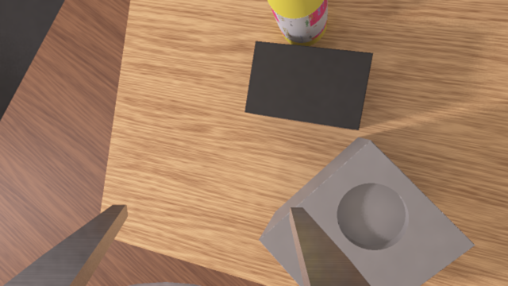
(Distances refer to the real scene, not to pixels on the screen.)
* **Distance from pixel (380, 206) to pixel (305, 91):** 0.101 metres
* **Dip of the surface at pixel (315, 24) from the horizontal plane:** 90°
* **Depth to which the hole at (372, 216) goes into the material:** 0.008 metres
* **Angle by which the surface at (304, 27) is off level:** 90°
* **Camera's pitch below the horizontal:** 77°
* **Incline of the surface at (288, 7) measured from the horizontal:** 73°
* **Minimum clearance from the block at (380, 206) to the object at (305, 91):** 0.008 metres
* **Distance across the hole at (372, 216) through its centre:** 0.046 metres
